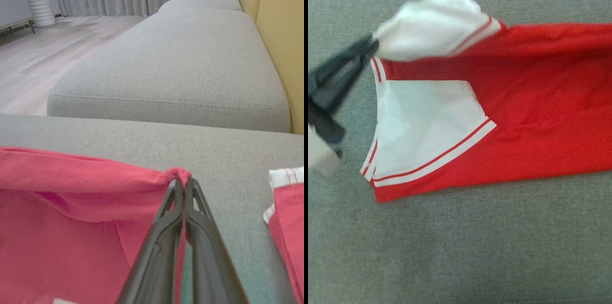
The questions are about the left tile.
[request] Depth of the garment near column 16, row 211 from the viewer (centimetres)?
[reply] 16.8cm
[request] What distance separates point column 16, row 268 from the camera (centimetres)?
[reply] 14.1cm
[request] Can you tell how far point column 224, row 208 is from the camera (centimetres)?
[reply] 16.7cm
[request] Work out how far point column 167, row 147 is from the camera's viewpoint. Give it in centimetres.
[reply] 24.3cm
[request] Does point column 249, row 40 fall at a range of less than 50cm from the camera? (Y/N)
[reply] N
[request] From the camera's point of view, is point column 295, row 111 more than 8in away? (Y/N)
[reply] Y
